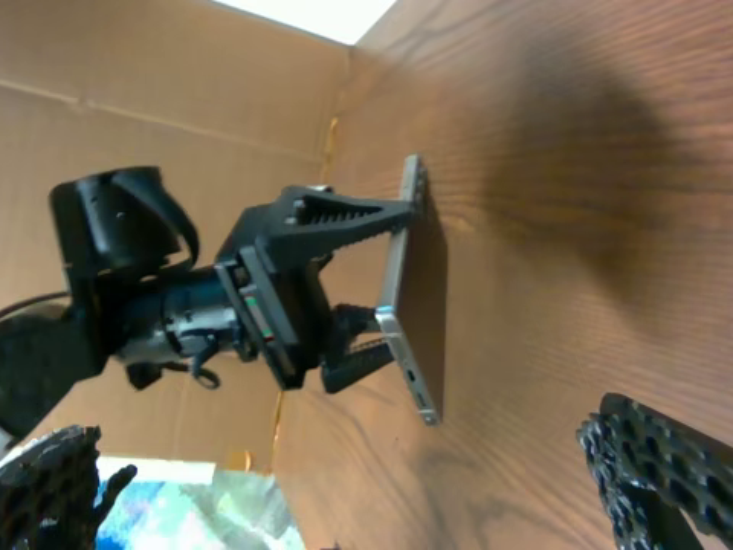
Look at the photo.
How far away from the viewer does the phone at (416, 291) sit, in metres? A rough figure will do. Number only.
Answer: 0.25
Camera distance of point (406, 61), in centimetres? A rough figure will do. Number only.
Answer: 64
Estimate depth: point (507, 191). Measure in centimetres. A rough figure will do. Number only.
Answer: 41
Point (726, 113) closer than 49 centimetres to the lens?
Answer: yes
